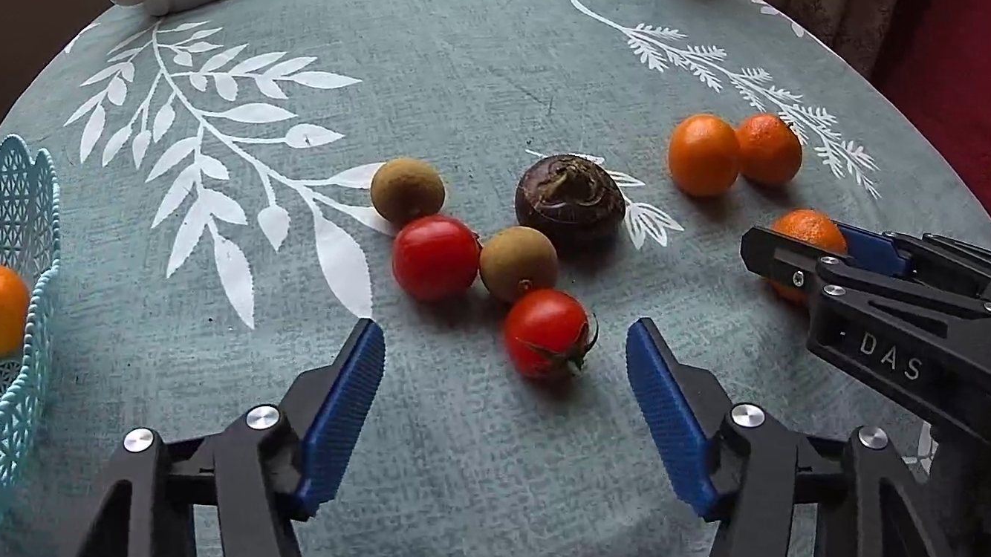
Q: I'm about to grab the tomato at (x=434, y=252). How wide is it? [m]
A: 0.028 m
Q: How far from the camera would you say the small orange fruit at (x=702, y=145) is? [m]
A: 0.187 m
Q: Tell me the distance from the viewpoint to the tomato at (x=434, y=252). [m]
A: 0.145 m
